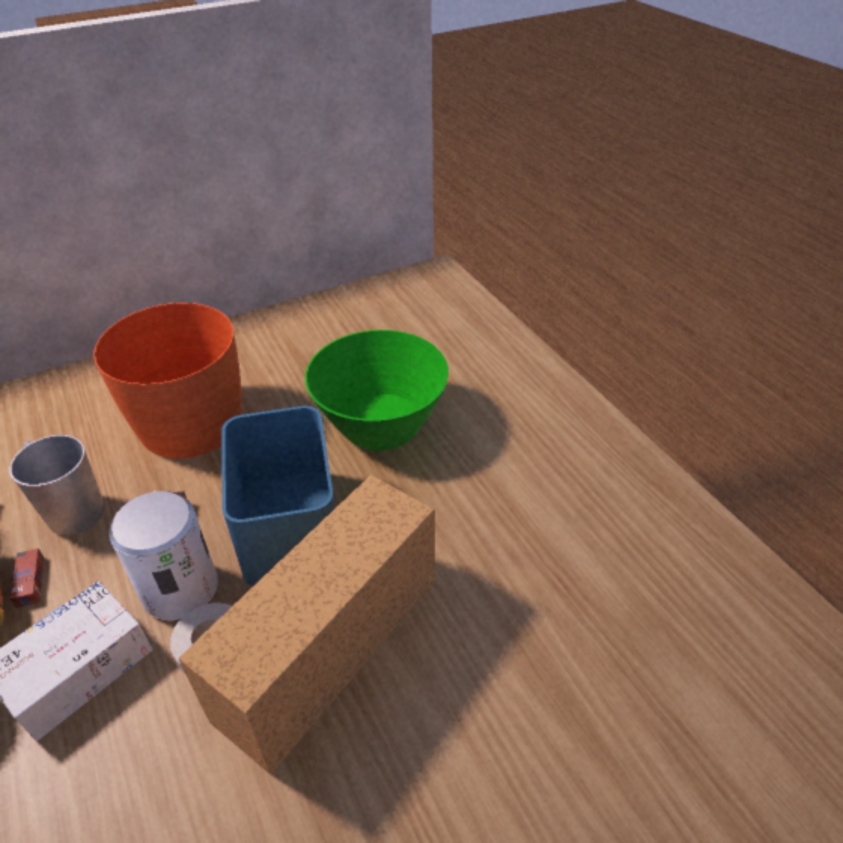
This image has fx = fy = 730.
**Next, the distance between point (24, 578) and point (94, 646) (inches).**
5.7

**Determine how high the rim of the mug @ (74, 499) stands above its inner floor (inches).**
3.3

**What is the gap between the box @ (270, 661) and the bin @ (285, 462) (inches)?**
0.6

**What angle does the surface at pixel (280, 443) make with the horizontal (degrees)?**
90

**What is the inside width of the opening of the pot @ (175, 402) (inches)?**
5.9

